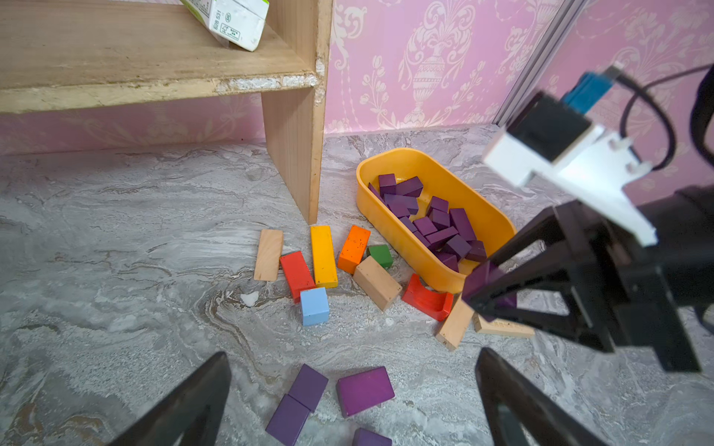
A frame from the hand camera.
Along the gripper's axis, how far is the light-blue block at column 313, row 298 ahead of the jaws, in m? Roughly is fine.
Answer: Roughly 0.16 meters.
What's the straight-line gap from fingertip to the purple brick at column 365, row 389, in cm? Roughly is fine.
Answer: That's about 20 centimeters.
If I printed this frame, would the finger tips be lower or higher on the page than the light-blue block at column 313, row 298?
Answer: In the frame, the finger tips appear lower than the light-blue block at column 313, row 298.
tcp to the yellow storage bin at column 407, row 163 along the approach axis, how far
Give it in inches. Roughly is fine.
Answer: Approx. 16 inches.
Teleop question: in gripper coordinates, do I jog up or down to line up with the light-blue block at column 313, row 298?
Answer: In the gripper's frame, pointing straight at the light-blue block at column 313, row 298 requires the gripper to move down.
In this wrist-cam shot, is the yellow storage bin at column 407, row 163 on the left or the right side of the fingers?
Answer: For the yellow storage bin at column 407, row 163, it's right.
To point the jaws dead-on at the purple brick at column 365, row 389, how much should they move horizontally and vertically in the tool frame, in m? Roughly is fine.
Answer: The alignment correction needed for the purple brick at column 365, row 389 in the gripper's own frame is 0.01 meters to the right and 0.17 meters down.
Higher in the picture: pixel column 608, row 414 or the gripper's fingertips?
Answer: The gripper's fingertips are higher in the picture.
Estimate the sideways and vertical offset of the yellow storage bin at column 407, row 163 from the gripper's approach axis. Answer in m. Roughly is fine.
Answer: Move the gripper 0.10 meters to the right and 0.04 meters down.
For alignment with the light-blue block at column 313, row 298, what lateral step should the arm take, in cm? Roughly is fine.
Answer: About 5 centimeters to the left, I think.
